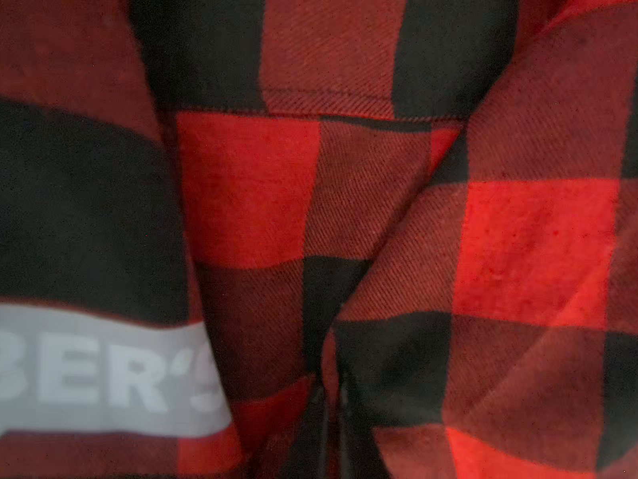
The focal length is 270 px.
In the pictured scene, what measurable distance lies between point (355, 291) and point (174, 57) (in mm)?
82

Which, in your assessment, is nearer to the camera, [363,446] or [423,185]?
[363,446]

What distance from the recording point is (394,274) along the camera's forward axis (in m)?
0.09

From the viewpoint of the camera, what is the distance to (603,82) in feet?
0.21

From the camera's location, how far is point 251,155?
0.08 metres

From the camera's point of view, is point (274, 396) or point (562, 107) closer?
point (562, 107)

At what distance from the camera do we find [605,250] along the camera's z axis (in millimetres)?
71

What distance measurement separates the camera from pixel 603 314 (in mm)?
76

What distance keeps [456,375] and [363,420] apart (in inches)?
1.69

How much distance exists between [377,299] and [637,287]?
0.07m

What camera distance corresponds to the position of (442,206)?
8.1 cm

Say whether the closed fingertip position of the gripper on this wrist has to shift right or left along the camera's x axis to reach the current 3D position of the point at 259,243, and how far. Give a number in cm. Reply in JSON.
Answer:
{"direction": "left", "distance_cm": 2.4}

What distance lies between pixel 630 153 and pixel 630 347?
55mm

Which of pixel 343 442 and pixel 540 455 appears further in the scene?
pixel 540 455

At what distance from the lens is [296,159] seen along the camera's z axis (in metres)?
0.08

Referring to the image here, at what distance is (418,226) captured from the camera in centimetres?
8.4

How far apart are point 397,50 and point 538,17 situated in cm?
4.1

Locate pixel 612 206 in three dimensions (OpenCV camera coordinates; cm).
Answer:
(8.1, -0.8, 6.8)

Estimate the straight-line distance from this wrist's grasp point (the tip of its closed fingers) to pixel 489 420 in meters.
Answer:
0.06

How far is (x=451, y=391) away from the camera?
0.309ft

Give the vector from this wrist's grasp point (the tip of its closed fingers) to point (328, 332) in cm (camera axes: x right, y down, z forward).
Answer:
(-0.2, -1.9, 0.0)

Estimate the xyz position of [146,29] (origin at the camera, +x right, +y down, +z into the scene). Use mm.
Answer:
(-44, -51, 72)

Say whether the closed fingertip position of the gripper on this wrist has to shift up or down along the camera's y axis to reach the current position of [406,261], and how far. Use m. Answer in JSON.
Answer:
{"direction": "up", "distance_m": 0.043}

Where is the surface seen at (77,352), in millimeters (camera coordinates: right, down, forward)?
(-55, 24, 66)

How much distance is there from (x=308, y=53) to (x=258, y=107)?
0.02m
